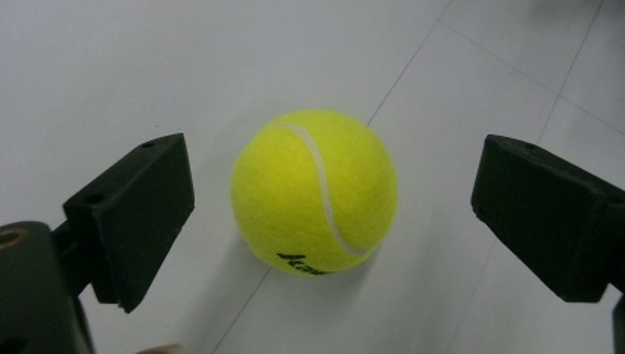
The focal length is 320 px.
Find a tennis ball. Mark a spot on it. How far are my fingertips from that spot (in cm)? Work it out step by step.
Where the fingertips would meet: at (326, 163), depth ≈ 10.8 cm
Tennis ball: at (316, 192), depth ≈ 10.1 cm
Forward = object depth - fingertip depth = 10.1 - 10.8 = -0.7 cm
Right of the fingertips ≈ -0.4 cm
Down from the fingertips ≈ 0.9 cm
Straight-line distance = sqrt(forward^2 + right^2 + down^2) = sqrt((-0.7)^2 + (-0.4)^2 + 0.9^2) = 1.2 cm
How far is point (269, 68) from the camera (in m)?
0.19
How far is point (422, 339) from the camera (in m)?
0.15
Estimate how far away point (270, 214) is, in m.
0.10
